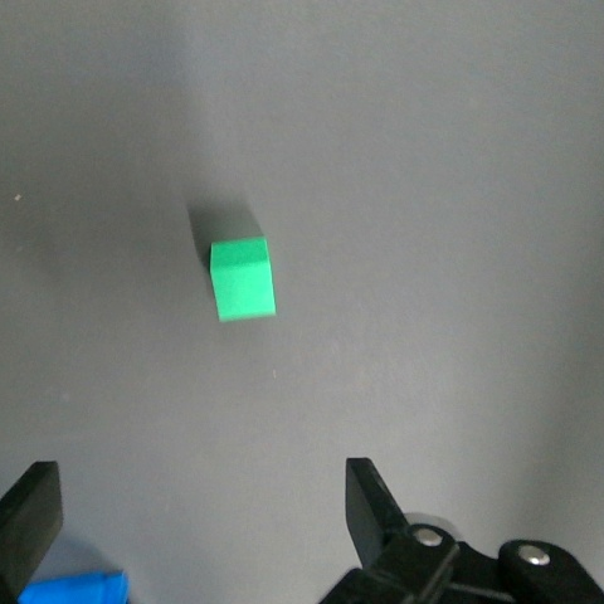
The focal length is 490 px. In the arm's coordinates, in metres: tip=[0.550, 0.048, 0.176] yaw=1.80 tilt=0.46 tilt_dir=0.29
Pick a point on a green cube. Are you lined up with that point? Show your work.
Green cube: pixel (240, 261)
Spot straight below the gripper: (209, 281)
Offset right in the image ~ 0.020 m
Offset up in the image ~ 0.010 m
Image right, in the arm's axes = (cos(yaw), sin(yaw)) = (cos(1.80), sin(1.80)) = (-0.227, 0.974)
Image up, in the arm's axes = (-sin(yaw), cos(yaw)) = (-0.974, -0.227)
Move = offset right * image right + offset up * image up = 0.020 * (-0.227, 0.974) + 0.010 * (-0.974, -0.227) = (-0.014, 0.017) m
Goal = tip + move = (0.550, 0.048) + (-0.014, 0.017) = (0.536, 0.065) m
Distance to move = sqrt((-0.014)**2 + 0.017**2) = 0.022 m
Lined up (within 0.02 m)? 0.022 >= 0.02, so no
